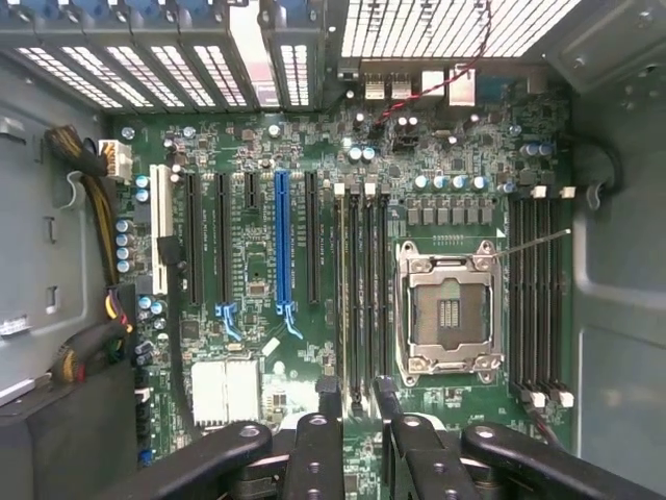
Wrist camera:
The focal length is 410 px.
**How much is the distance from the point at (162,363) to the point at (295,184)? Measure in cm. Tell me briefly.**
The distance separating the point at (162,363) and the point at (295,184) is roughly 15.7 cm.

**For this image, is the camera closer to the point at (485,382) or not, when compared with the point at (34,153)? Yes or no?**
No

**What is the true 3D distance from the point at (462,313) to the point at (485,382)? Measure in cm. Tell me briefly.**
The point at (462,313) and the point at (485,382) sit about 5.5 cm from each other.

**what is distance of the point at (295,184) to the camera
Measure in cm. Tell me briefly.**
The point at (295,184) lies at roughly 28.8 cm from the camera.

